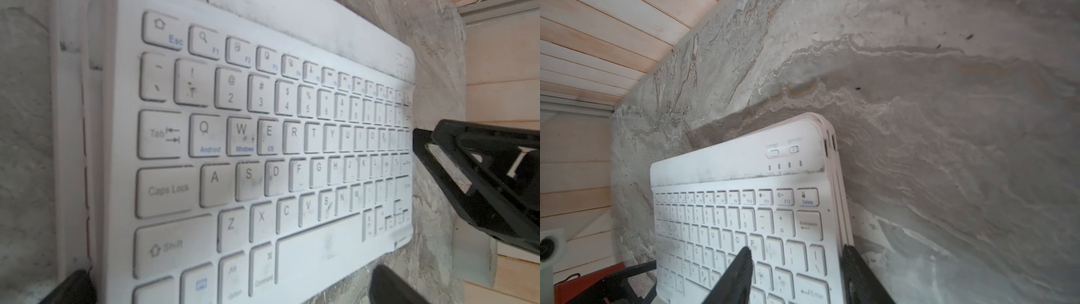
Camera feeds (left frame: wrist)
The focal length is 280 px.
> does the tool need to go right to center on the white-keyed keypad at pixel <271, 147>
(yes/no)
yes
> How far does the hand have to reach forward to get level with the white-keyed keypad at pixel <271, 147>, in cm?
4.7
